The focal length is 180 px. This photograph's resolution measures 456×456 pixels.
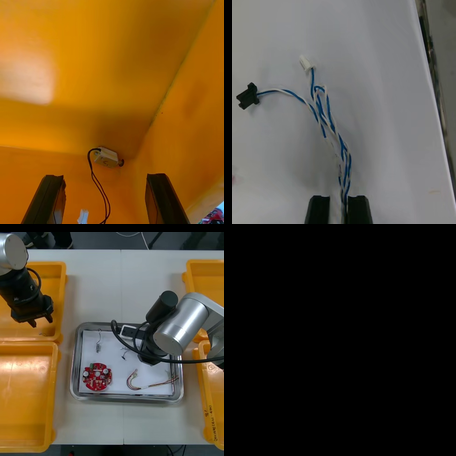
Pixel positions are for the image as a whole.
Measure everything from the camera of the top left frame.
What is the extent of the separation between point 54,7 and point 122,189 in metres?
0.148

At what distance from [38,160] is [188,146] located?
121mm

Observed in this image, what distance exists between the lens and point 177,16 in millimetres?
103

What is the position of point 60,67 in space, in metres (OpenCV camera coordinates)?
(-0.034, -0.029, 0.117)

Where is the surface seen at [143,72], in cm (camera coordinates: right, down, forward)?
(2.2, -2.7, 12.4)

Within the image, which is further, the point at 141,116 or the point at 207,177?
the point at 141,116

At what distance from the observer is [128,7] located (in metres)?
0.097

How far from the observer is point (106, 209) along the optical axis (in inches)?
5.80

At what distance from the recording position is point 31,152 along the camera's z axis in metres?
0.163

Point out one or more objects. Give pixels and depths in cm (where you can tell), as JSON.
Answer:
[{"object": "white connector", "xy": [106, 157], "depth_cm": 16.3}, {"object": "black cable", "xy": [109, 209]}]

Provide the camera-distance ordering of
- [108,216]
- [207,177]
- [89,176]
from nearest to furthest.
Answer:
[207,177]
[108,216]
[89,176]

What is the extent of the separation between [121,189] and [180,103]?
0.298 feet

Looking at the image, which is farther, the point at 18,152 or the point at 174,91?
the point at 18,152

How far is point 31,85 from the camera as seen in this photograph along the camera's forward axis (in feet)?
0.404

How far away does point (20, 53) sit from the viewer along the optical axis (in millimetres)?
108

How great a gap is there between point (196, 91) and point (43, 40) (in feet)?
0.316

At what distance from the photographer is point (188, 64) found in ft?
0.389

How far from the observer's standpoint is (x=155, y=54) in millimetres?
117
